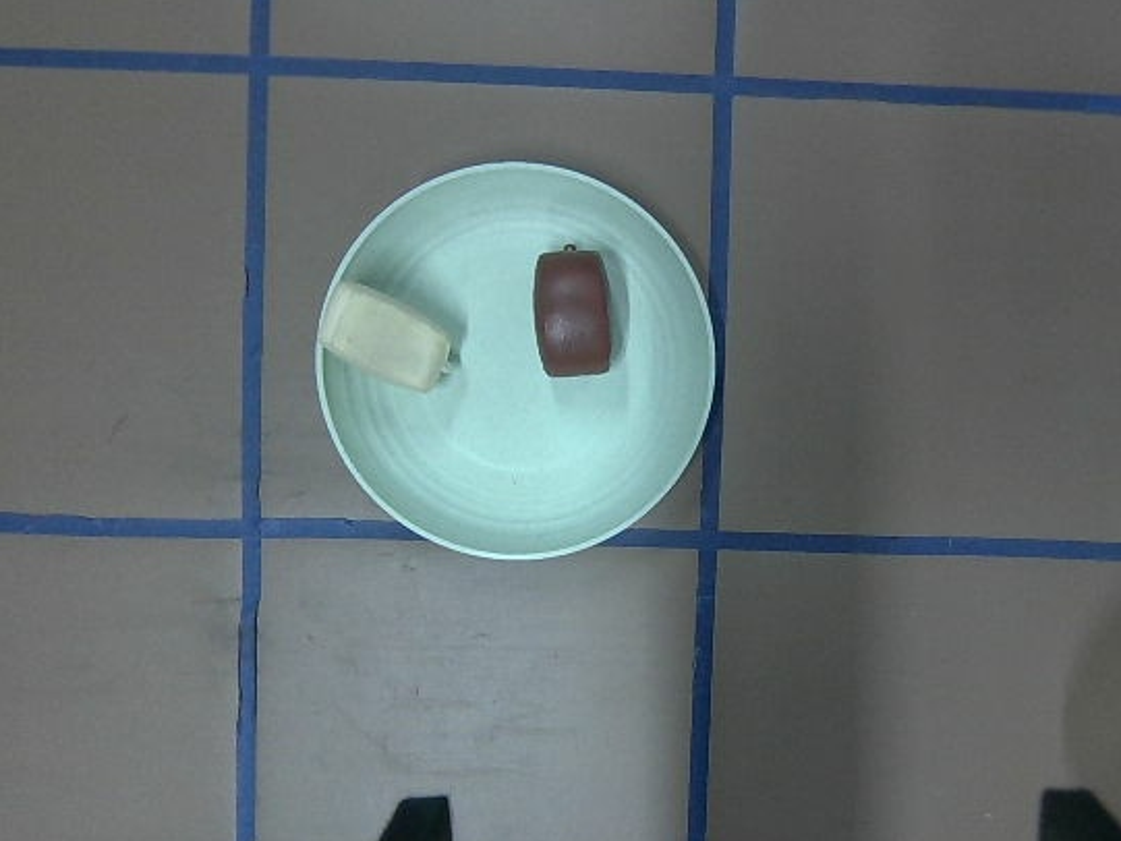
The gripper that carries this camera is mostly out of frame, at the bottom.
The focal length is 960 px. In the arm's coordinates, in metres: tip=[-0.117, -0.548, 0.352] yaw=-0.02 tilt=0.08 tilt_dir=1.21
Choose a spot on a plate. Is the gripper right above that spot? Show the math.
Plate: at (508, 462)
Spot straight below the gripper: (671, 555)
Offset right in the picture ≈ -0.086 m
Offset up in the picture ≈ 0.050 m
Picture right, in the arm's axes = (cos(yaw), sin(yaw)) = (cos(-0.02), sin(-0.02)) = (1.000, -0.020)
Picture up, in the arm's axes = (-sin(yaw), cos(yaw)) = (0.020, 1.000)
Move = offset right × picture right + offset up × picture up = -0.086 × (1.000, -0.020) + 0.050 × (0.020, 1.000) = (-0.085, 0.052) m
New position = tip + move = (-0.117, -0.548) + (-0.085, 0.052) = (-0.202, -0.496) m
Distance to move = √((-0.085)² + 0.052²) = 0.100 m
Lined up (within 0.02 m)? 0.100 ≥ 0.02, so no
